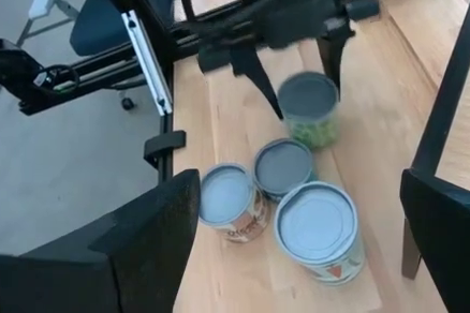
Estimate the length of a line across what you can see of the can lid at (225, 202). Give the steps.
Real size ~ 6.0 cm
Opposite edges: (225, 164), (225, 223)
Size in the image = 223 - 164 = 59 px
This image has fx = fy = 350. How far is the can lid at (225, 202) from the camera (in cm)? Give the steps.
Depth = focal length * real size / size in the image = 350 * 6.0 / 59 = 35.6 cm
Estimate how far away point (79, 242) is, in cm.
6.1
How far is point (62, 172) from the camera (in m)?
1.712
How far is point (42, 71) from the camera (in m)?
0.582
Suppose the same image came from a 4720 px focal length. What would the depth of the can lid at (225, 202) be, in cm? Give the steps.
Depth = focal length * real size / size in the image = 4720 * 6.0 / 59 = 480.0 cm
